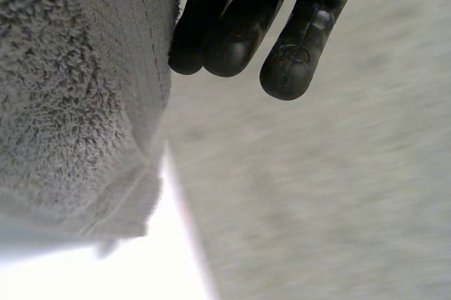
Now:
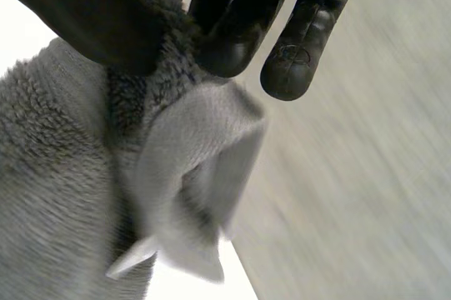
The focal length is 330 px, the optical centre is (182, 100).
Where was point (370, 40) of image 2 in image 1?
[361, 71]
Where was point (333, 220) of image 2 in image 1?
[308, 250]
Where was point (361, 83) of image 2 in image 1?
[348, 113]
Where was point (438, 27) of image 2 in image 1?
[428, 66]
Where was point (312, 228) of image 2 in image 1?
[286, 257]
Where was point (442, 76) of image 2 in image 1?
[429, 114]
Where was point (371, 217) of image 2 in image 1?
[347, 251]
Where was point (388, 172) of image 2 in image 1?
[368, 207]
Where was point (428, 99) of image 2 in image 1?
[413, 136]
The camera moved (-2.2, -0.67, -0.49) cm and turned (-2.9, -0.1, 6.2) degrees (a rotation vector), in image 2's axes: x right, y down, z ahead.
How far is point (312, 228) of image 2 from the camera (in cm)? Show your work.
Match in image 1: (286, 257)
Lens distortion: small
Without the rotation = (286, 257) rotated by (2.9, 0.1, -6.2) degrees = (300, 225)
Shift in x = 300 - 312 = -12 px
Pixels from centre = 300 - 182 = 118 px
Depth = (focal length × move right - pixels from centre × move ahead) / shift = (330 × (-2.2) - 118 × (-0.49)) / (-12) = (-726 - (-57.82)) / (-12) = -668.18 / (-12) = 55.7 cm
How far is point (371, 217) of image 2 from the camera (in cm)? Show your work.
Match in image 1: (347, 251)
Lens distortion: small
Without the rotation = (347, 251) rotated by (2.9, 0.1, -6.2) degrees = (359, 213)
Shift in x = 359 - 371 = -12 px
Pixels from centre = 359 - 182 = 177 px
Depth = (focal length × move right - pixels from centre × move ahead) / shift = (330 × (-2.2) - 177 × (-0.49)) / (-12) = (-726 - (-86.73)) / (-12) = -639.27 / (-12) = 53.3 cm
